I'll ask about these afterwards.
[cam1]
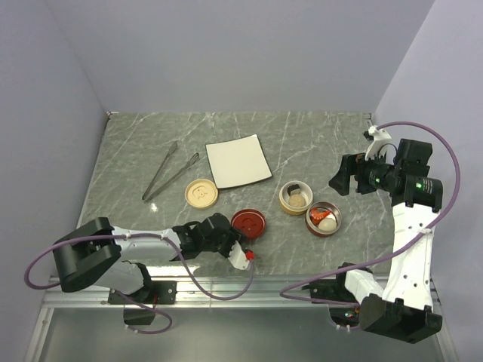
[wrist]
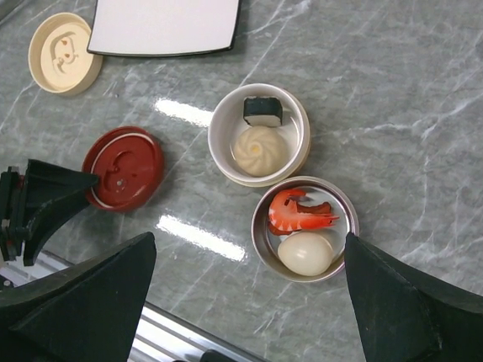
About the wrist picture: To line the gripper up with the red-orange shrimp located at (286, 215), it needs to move 3.3 cm to the right.
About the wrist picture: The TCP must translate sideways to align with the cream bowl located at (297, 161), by 4.4 cm to the right.
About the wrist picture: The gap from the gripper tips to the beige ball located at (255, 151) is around 23.3 cm.
